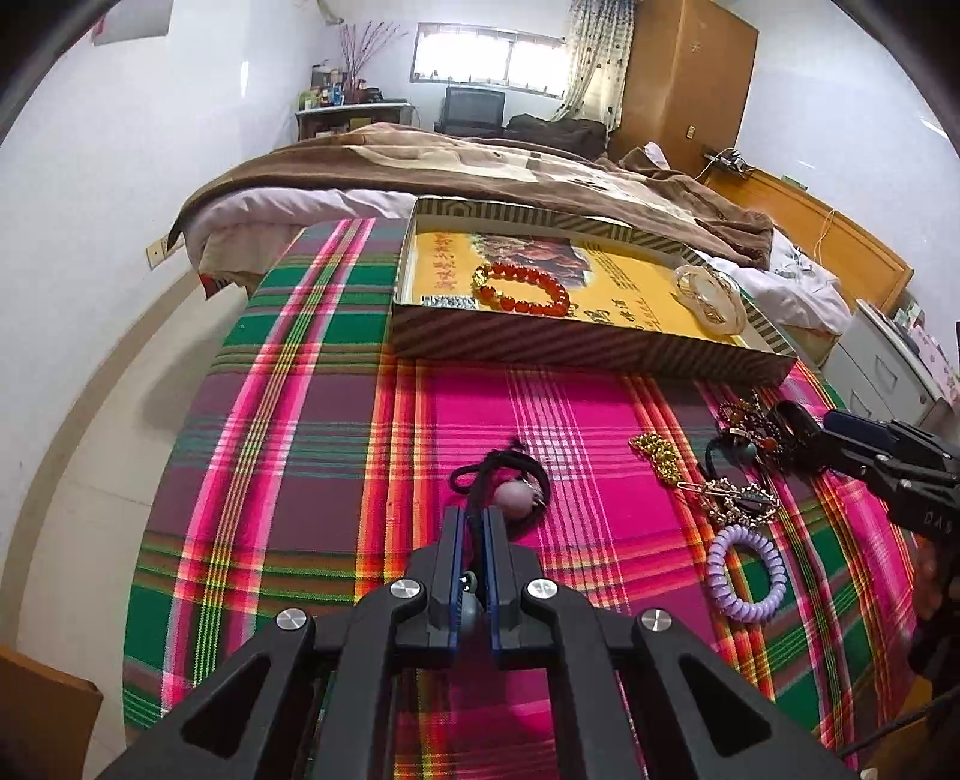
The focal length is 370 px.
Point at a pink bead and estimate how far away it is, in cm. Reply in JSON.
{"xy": [515, 497], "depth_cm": 13.9}
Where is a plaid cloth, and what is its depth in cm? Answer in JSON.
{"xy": [318, 448], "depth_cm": 15.4}
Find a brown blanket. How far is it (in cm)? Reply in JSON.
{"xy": [375, 155], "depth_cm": 71.4}
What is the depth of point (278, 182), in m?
0.528
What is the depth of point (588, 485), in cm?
16.0
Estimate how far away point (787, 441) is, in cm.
18.7
